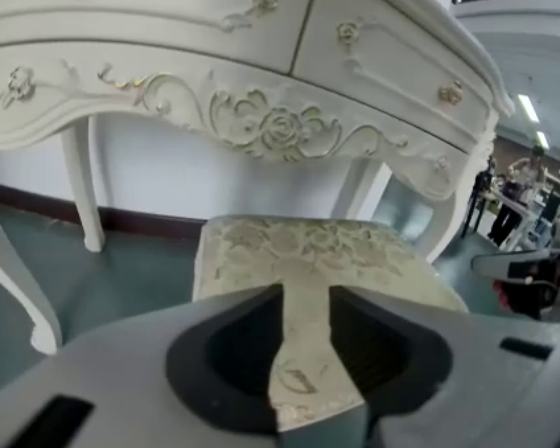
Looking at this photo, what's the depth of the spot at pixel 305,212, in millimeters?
799mm
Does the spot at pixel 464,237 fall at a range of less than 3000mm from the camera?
yes
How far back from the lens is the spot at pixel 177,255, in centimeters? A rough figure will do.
72cm
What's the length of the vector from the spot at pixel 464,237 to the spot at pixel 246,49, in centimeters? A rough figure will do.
207cm
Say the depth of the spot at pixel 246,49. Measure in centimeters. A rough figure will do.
13cm
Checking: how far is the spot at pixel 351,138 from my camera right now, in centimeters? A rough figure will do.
18cm
